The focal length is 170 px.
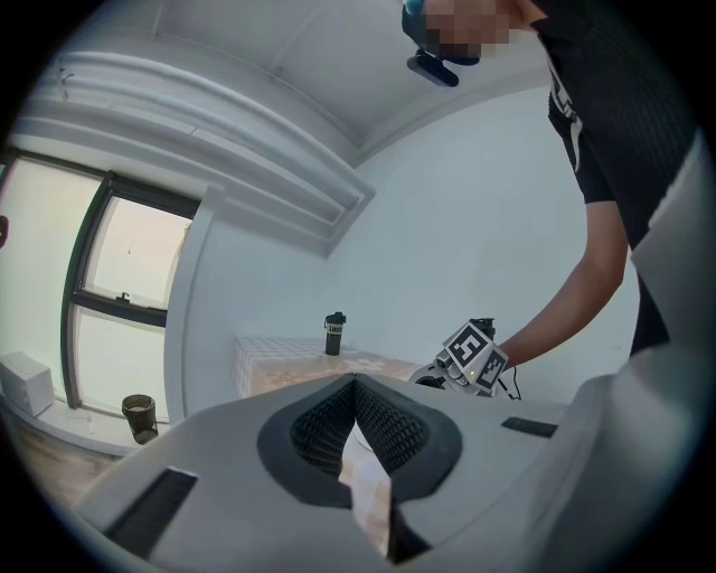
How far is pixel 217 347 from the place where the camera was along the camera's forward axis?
0.836 meters

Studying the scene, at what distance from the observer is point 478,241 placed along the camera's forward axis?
65.9 cm

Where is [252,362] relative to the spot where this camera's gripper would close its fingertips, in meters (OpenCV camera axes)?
(-0.399, 0.227, 0.423)

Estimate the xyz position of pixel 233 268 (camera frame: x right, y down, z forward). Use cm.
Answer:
(-80.8, -11.9, 94.5)

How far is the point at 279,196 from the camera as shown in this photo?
3.866ft

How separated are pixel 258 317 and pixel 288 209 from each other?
0.860 meters

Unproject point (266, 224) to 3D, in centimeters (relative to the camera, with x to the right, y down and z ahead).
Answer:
(-67.3, -45.8, 111.5)

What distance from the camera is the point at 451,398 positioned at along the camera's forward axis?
2.59 inches

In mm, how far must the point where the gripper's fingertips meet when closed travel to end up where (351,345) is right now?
1016

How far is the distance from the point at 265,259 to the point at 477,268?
127.0 centimetres

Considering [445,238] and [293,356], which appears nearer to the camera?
[293,356]

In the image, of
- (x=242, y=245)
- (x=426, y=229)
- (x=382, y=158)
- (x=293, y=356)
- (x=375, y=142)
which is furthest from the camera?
(x=375, y=142)

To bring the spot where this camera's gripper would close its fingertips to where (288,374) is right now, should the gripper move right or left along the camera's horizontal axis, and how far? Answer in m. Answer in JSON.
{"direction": "left", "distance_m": 0.226}

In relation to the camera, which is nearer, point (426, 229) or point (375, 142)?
point (426, 229)

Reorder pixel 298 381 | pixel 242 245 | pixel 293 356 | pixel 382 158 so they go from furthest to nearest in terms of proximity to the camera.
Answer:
pixel 382 158 > pixel 242 245 > pixel 293 356 > pixel 298 381

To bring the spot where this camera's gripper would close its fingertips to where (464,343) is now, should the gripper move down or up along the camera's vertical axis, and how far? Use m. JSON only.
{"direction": "down", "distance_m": 0.037}

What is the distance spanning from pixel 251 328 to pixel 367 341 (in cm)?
77.5

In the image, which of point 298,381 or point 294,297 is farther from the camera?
point 294,297

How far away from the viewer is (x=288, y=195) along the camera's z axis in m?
1.235

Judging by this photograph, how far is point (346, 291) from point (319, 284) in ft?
1.092

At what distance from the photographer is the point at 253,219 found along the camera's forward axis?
104.3 centimetres

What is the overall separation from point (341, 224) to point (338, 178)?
0.393 metres

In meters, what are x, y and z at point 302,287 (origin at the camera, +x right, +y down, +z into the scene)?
(-0.442, 0.006, 1.306)

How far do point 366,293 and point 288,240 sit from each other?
29.30 inches

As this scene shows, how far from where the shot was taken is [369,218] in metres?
1.188

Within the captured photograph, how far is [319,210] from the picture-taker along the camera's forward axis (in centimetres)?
144.6

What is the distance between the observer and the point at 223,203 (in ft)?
2.900
